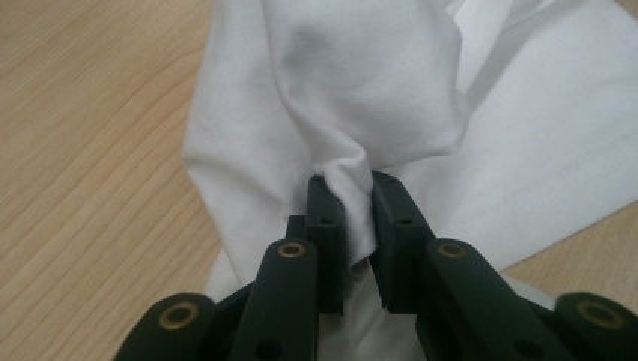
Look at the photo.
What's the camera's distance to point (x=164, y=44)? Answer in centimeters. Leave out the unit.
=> 16.9
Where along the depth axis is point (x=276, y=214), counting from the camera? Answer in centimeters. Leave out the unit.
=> 10.6
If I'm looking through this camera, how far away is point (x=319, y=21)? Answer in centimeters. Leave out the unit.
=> 6.9
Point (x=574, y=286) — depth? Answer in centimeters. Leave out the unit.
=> 10.6
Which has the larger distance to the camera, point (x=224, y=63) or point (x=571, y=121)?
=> point (x=571, y=121)
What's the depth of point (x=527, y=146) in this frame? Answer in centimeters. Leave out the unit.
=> 12.5
